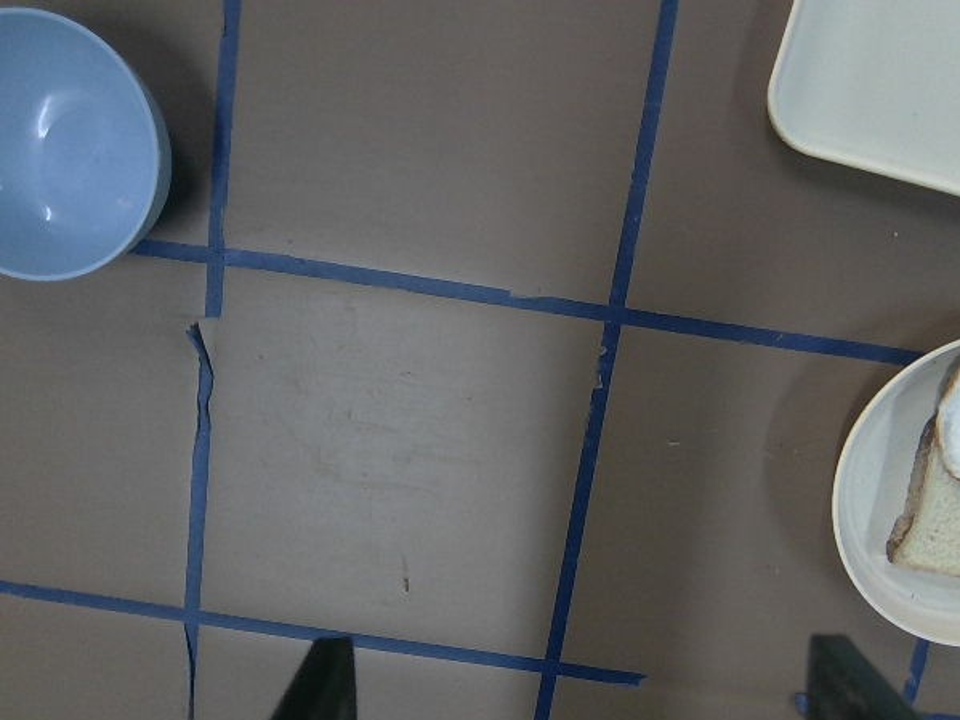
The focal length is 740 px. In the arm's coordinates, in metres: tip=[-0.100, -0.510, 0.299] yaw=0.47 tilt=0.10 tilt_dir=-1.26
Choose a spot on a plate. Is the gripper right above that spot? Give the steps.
Plate: at (949, 610)
Going straight down, the gripper lands at: (544, 383)
Gap right in the picture ≈ 0.258 m
Gap up in the picture ≈ -0.149 m
Picture right, in the arm's axes = (cos(yaw), sin(yaw)) = (cos(0.47), sin(0.47)) = (0.892, 0.453)
Picture up, in the arm's axes = (-sin(yaw), cos(yaw)) = (-0.453, 0.892)
Move = gap right × picture right + gap up × picture up = 0.258 × (0.892, 0.453) + (-0.149) × (-0.453, 0.892) = (0.298, -0.016) m
Goal = tip + move = (-0.100, -0.510) + (0.298, -0.016) = (0.198, -0.526) m
Distance to move = √(0.298² + (-0.016)²) = 0.298 m
Lined up (within 0.02 m)? 0.298 ≥ 0.02, so no
